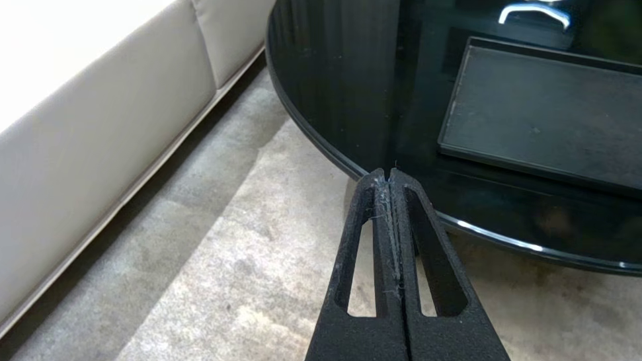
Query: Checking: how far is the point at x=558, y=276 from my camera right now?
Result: About 84.0cm.
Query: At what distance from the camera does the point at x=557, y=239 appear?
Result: About 40.4cm.
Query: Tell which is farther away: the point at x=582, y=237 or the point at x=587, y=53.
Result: The point at x=587, y=53.
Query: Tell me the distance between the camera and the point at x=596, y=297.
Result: About 80.2cm.
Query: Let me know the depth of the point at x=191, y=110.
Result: About 104.7cm.
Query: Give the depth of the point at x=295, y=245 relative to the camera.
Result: About 94.0cm.
